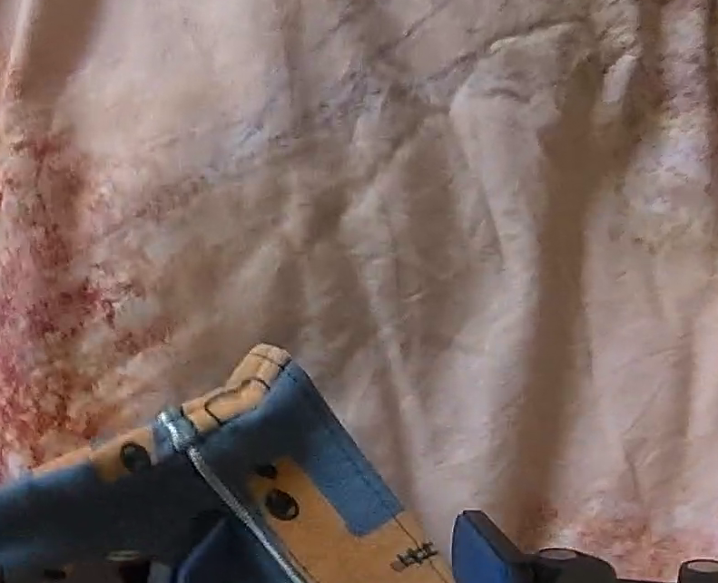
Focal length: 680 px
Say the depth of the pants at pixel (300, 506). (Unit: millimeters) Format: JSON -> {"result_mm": 132}
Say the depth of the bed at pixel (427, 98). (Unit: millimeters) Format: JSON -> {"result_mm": 197}
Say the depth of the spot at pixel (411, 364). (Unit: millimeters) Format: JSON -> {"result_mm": 180}
